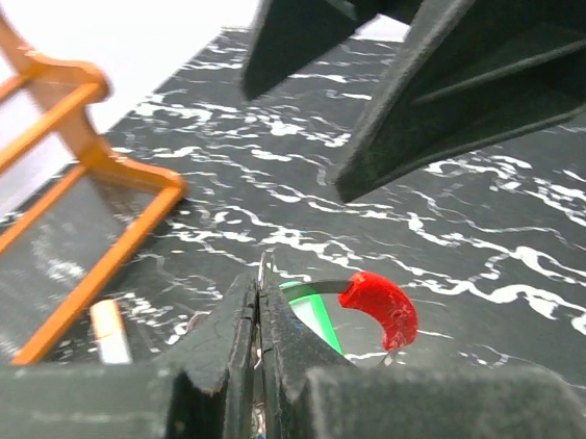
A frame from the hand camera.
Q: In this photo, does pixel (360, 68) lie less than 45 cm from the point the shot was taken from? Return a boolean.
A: false
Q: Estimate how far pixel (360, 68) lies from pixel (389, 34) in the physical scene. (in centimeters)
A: About 9.9 cm, straight-line.
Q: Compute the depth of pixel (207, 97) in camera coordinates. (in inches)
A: 27.4 in from the camera.
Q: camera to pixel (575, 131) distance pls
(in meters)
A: That's 0.485 m.
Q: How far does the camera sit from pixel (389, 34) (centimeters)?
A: Maybe 71.1 cm.
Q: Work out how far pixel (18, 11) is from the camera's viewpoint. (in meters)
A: 0.561 m from the camera.
